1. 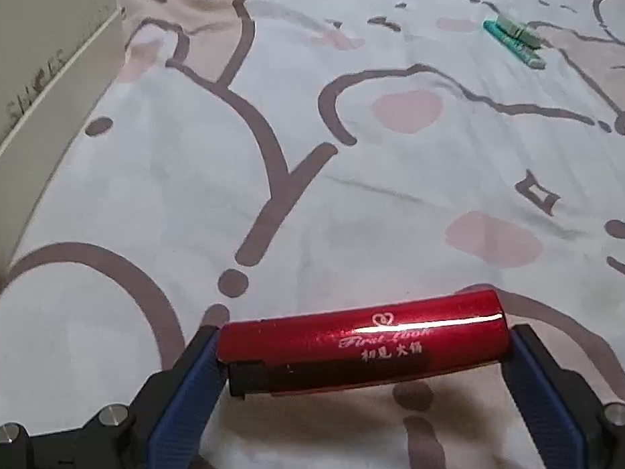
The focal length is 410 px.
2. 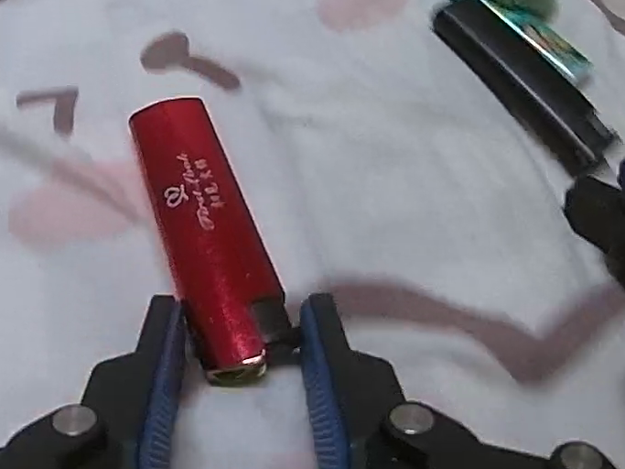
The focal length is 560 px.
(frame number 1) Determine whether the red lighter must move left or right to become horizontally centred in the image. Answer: Left.
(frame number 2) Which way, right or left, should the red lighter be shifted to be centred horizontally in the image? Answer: Right.
